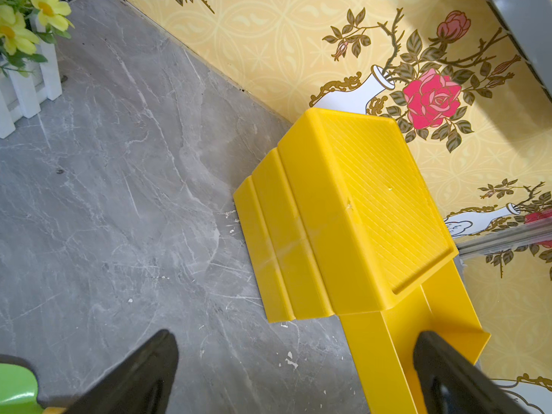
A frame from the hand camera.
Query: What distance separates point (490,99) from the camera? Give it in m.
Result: 0.48
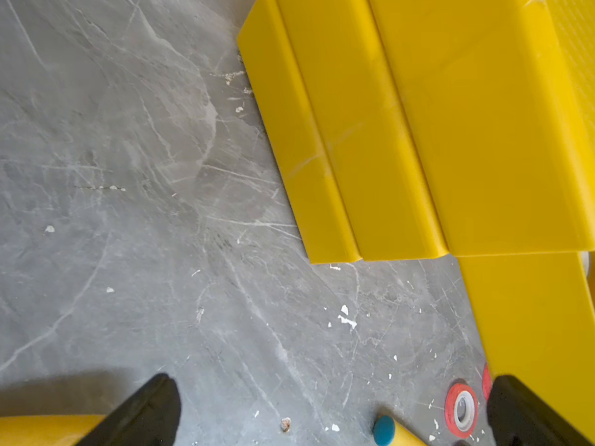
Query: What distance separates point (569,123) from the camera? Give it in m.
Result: 0.12
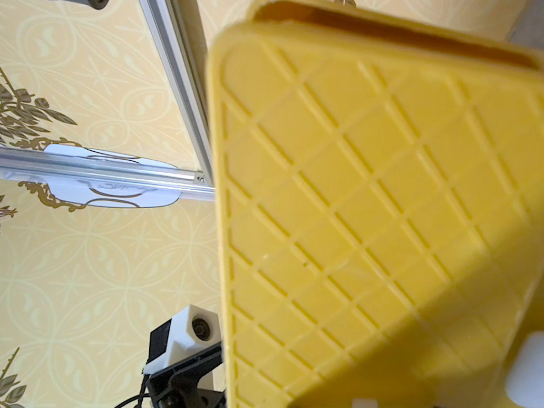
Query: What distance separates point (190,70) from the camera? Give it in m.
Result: 0.54
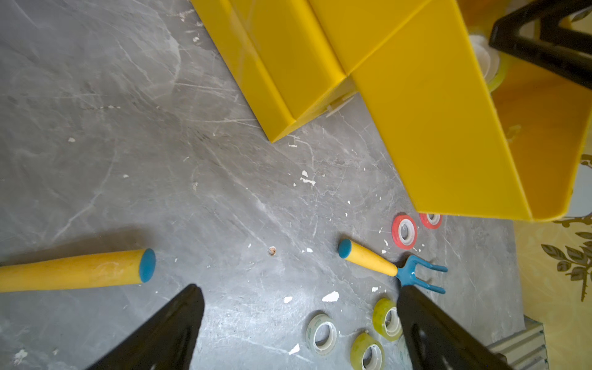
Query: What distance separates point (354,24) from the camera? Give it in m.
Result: 0.11
